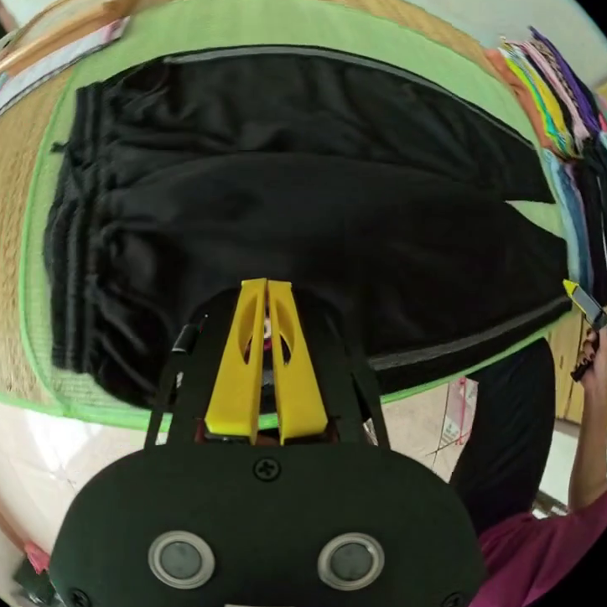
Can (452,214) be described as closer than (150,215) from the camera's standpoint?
No

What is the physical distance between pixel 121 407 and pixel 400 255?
432mm

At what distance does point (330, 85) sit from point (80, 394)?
2.112 feet

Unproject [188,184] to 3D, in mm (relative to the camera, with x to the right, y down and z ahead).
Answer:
(-134, -142, 234)

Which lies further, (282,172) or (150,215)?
(282,172)

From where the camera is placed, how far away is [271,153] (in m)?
0.270

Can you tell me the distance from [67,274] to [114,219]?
0.096m

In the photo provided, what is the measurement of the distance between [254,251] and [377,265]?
160 millimetres

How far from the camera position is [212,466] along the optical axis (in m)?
0.047

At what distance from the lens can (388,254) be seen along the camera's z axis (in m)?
0.305

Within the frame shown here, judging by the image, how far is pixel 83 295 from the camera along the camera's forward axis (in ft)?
0.667

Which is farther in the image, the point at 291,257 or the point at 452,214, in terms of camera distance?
the point at 452,214

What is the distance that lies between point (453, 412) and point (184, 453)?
1.739m

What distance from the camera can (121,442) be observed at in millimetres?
835

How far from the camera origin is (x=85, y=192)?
0.196m

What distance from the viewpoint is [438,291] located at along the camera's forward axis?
0.328 metres

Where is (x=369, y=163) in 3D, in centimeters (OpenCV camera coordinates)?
(10.4, -20.5, 30.6)

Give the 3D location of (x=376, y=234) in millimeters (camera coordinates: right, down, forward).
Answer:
(100, -91, 301)

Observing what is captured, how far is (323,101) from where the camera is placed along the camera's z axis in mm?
299

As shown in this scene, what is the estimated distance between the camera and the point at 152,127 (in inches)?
8.97

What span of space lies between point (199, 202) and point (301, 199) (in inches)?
4.96
